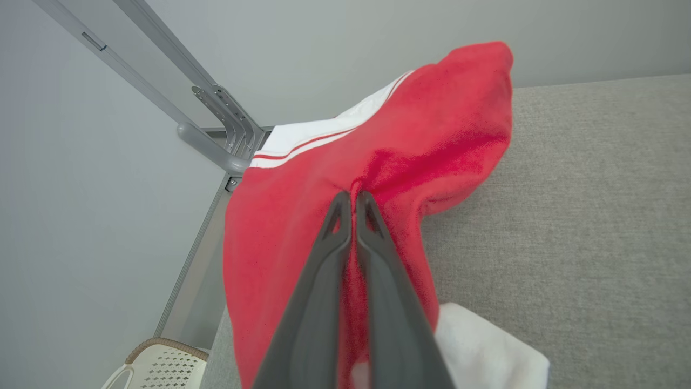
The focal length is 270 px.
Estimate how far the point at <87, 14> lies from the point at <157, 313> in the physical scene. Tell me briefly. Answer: They're about 19.9 in apart.
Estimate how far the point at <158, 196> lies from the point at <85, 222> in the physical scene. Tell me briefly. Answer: They're about 4.5 in apart.
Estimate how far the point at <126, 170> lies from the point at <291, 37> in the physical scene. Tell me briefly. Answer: They're about 13.6 in apart.
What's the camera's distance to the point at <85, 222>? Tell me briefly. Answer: 14.4 in from the camera.
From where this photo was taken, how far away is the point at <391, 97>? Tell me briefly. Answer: About 6.9 in from the camera.
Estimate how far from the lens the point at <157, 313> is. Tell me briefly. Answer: That's 18.2 in.
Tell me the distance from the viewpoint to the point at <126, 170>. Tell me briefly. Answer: I'd estimate 16.4 in.
